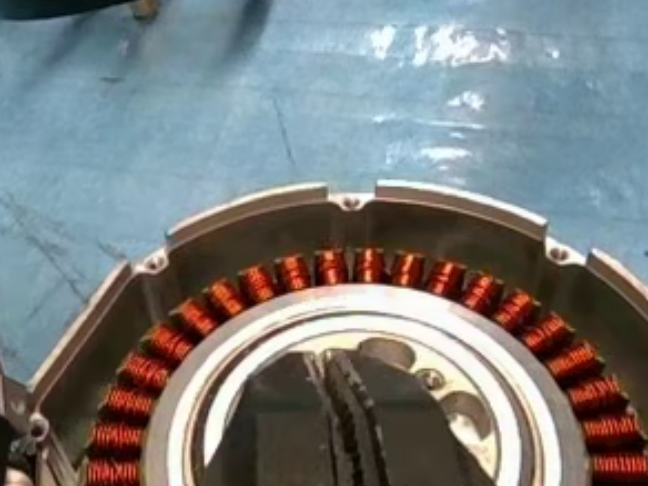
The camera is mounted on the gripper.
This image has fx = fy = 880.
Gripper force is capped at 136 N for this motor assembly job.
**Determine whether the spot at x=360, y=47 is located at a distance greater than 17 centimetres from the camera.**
yes

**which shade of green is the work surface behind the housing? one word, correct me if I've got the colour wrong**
Blue

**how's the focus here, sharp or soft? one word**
Soft

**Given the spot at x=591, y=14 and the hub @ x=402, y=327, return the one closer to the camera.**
The hub @ x=402, y=327 is closer.

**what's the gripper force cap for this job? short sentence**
The gripper force is capped at 136 N.

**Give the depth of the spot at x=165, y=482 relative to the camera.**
That's 11.6 centimetres.

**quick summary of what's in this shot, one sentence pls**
A ring of copper-wound coils sits inside a round metal housing, with a dark gripper in front of its centre.

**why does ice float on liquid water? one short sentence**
Ice is less dense than liquid water.

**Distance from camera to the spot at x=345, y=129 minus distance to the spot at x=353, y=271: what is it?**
by 7.1 centimetres

